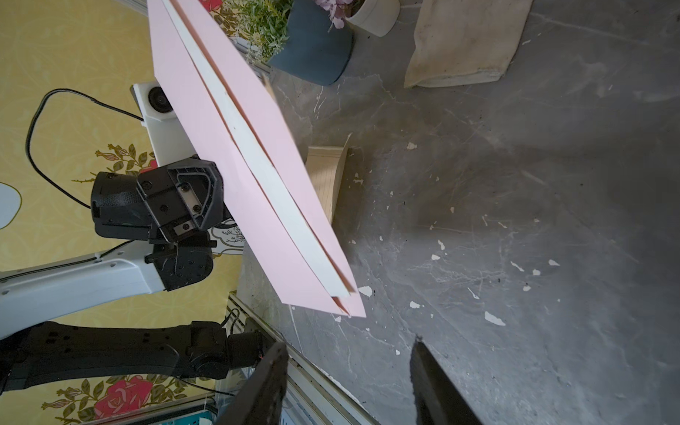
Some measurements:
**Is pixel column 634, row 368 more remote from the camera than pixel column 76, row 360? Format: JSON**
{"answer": false}

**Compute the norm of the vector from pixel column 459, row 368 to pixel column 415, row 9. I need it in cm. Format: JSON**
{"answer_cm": 40.4}

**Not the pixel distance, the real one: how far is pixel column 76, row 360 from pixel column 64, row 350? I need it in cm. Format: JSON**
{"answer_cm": 1.9}

